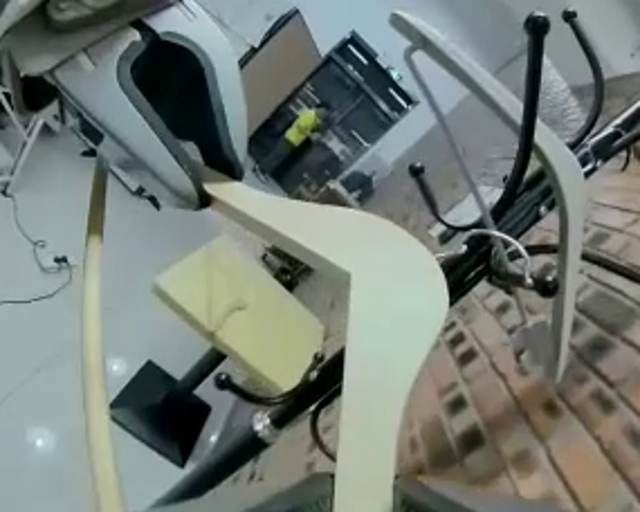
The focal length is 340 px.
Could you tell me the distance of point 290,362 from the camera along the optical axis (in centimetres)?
107.7

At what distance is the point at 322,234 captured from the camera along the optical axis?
15.8 cm

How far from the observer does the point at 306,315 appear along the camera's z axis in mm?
1397

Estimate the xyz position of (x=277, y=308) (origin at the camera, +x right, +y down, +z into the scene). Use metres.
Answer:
(-0.163, 0.196, 1.273)

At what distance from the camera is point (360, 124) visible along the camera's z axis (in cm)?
482.3

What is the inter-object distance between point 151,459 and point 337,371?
4.034 ft

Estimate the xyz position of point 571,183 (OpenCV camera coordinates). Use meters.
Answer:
(0.259, -0.086, 0.303)

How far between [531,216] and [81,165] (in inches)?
117.65

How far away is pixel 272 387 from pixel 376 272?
90.8 cm

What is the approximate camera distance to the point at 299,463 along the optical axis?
761 millimetres

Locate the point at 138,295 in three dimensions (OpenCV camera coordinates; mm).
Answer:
(-1063, 203, 1886)

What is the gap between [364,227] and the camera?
6.19 inches

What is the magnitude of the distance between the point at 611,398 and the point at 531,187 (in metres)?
0.284

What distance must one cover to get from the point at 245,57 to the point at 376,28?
10.107 feet

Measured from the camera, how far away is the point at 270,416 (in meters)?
0.447

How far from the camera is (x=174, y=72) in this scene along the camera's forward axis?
0.198 meters

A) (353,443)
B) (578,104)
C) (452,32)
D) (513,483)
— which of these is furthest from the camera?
(452,32)

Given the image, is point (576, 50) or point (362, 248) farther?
point (576, 50)

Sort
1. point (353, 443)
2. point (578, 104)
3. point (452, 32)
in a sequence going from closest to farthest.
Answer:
point (353, 443) < point (578, 104) < point (452, 32)

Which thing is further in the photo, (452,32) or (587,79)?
(452,32)

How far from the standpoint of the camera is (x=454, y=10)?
4.113 m

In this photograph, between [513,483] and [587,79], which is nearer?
[513,483]

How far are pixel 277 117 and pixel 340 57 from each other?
123.6 cm
